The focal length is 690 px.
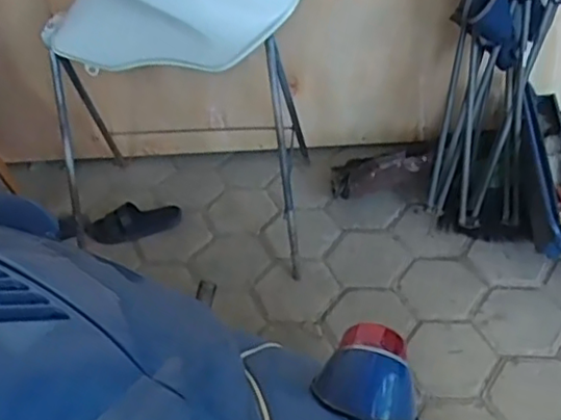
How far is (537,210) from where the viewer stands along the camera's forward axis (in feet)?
4.857

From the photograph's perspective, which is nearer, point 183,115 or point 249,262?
point 249,262

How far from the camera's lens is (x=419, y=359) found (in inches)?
58.20

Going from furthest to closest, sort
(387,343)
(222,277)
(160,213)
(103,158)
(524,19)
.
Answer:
1. (103,158)
2. (160,213)
3. (222,277)
4. (524,19)
5. (387,343)

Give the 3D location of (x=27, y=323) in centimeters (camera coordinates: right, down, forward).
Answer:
(-15.7, 7.1, 43.2)

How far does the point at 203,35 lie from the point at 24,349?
122.0 centimetres

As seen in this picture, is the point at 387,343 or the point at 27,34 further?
the point at 27,34

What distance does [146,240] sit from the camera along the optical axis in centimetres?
189.6

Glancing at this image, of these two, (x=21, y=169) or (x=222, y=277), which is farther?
(x=21, y=169)

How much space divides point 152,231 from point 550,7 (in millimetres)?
1167

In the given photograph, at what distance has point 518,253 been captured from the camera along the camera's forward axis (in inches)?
65.78

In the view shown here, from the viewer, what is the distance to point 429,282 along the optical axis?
5.395 feet

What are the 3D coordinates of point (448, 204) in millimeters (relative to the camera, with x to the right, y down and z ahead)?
(441, -15, 1792)

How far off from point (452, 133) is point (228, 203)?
656 mm

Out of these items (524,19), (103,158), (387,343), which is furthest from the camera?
(103,158)

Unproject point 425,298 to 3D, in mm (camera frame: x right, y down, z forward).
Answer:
(342, 210, 1609)

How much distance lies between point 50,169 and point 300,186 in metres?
0.818

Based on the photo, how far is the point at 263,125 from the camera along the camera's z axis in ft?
6.747

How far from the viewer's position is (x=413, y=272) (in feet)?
5.485

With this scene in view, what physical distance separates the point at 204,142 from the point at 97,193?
36.4 centimetres

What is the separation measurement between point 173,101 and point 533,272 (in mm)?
1098

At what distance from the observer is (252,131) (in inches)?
82.89

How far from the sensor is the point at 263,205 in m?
1.953
